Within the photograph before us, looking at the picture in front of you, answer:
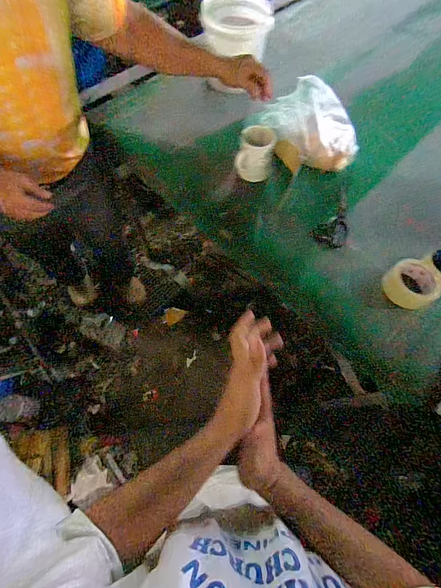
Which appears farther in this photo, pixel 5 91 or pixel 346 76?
pixel 346 76

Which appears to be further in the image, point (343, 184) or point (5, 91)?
point (343, 184)

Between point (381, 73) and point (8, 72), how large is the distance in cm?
144.5

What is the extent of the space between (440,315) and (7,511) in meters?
0.953

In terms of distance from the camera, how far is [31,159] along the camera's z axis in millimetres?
671

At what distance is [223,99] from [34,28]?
528mm

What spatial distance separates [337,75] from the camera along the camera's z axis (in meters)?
1.391

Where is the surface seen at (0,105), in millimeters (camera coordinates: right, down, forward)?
(-442, -379, 579)

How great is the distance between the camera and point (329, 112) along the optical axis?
738 mm

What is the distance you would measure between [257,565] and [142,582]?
0.124 m

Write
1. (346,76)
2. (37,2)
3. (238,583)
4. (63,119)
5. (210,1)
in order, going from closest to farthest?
(238,583)
(37,2)
(63,119)
(210,1)
(346,76)

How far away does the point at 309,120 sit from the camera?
730 mm

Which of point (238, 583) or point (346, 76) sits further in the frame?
point (346, 76)

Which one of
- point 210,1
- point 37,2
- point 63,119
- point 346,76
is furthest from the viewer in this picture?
point 346,76

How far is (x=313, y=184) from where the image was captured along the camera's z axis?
0.786 meters

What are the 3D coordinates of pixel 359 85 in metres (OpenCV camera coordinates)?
(0.649, -0.973, 1.348)

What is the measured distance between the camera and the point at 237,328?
113.2cm

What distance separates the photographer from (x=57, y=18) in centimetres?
58.1

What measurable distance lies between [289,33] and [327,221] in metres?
1.142

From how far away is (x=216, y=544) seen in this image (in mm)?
314

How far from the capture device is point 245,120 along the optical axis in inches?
35.89

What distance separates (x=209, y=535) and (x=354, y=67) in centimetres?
177.3

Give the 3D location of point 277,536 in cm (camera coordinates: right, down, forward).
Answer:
(6.6, 28.4, 33.8)
